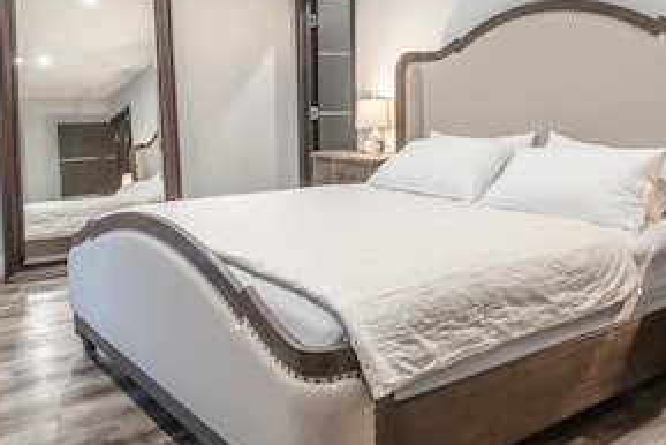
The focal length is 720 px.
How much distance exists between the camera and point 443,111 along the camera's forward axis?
4439mm

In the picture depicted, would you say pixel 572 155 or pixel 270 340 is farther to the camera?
pixel 572 155

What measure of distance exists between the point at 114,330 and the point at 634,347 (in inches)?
80.7

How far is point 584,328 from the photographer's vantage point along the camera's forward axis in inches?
97.7

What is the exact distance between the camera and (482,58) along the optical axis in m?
4.10

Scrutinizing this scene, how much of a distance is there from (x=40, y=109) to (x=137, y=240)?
2.71 meters

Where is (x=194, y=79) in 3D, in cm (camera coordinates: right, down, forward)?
(-105, -112, 564)

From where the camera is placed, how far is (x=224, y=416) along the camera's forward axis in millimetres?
2239

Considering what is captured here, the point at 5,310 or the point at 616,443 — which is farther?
the point at 5,310

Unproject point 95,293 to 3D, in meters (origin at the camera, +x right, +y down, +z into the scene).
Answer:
(-1.00, 0.29, 3.29)

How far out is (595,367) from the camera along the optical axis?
2511 mm

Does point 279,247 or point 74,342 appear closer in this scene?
point 279,247

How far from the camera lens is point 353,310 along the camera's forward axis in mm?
1911

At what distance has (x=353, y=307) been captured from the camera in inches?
75.4

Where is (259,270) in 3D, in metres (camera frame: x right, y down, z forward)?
(-0.21, 0.14, 2.27)

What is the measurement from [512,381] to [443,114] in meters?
2.49

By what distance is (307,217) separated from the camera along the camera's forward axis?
10.3ft

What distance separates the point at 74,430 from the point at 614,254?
2.04 meters

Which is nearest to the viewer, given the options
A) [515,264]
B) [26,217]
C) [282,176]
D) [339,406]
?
[339,406]

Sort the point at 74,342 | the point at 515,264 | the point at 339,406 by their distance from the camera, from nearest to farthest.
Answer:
the point at 339,406 < the point at 515,264 < the point at 74,342

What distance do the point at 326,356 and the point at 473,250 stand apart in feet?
2.48

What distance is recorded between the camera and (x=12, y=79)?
491 centimetres

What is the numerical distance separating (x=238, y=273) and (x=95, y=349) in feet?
4.94
